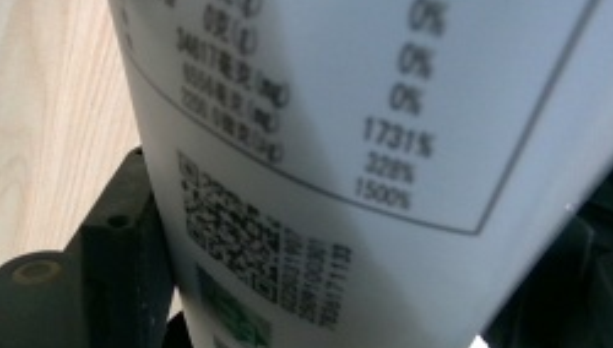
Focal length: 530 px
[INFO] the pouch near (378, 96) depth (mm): 50
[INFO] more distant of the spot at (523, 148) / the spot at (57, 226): spot at (57, 226)
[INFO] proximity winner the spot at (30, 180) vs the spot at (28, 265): spot at (28, 265)
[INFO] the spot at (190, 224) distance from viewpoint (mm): 74
